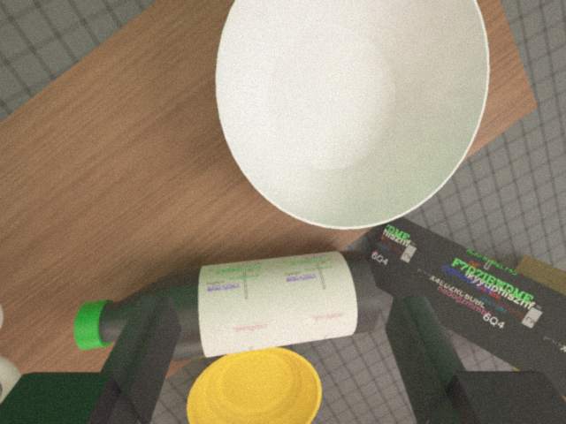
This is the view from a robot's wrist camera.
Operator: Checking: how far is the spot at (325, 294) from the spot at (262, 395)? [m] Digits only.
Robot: 0.146
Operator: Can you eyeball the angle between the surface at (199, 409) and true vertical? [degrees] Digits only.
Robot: 37
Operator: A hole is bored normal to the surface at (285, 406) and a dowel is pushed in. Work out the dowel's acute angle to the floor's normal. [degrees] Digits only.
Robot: 37
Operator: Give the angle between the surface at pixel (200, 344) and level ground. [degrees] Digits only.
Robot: 10
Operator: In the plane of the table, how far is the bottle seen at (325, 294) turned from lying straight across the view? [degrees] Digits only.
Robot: 3
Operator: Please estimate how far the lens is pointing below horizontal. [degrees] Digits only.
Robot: 72
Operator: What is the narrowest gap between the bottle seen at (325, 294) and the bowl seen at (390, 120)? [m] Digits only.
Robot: 0.031
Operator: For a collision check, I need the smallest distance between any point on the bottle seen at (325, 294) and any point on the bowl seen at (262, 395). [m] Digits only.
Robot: 0.011
